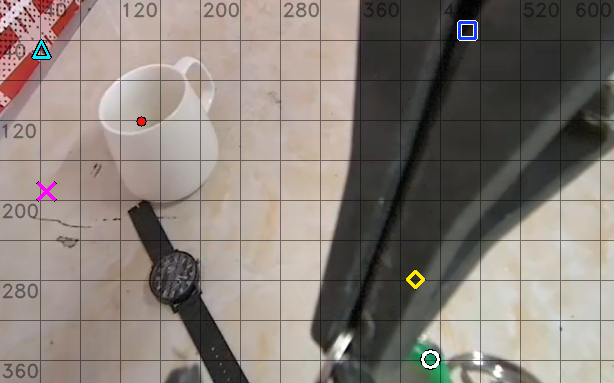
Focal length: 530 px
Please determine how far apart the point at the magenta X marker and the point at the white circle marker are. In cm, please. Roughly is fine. 49
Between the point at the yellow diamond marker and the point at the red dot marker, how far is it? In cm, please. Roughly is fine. 43
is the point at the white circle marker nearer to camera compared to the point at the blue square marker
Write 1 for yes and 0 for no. 0
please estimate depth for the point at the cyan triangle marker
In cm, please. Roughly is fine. 69
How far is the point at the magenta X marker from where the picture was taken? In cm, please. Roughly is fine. 51
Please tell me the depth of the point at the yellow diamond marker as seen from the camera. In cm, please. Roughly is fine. 9
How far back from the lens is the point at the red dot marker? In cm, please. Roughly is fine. 48
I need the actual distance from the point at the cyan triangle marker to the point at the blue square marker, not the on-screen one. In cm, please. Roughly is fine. 74
